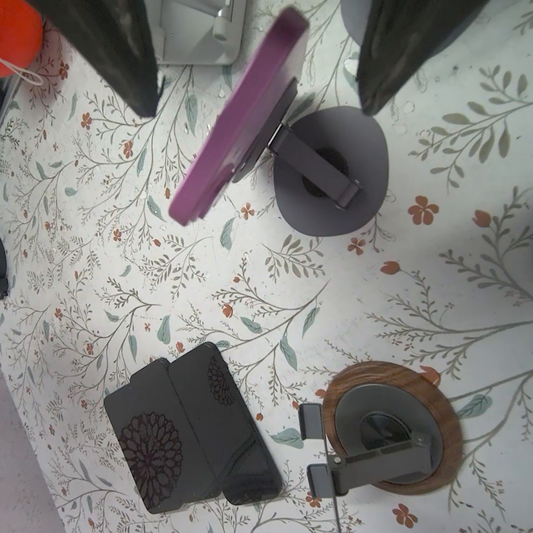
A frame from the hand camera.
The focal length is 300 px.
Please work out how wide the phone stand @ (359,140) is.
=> About 8.1 centimeters.
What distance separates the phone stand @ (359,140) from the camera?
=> About 20.1 centimeters.
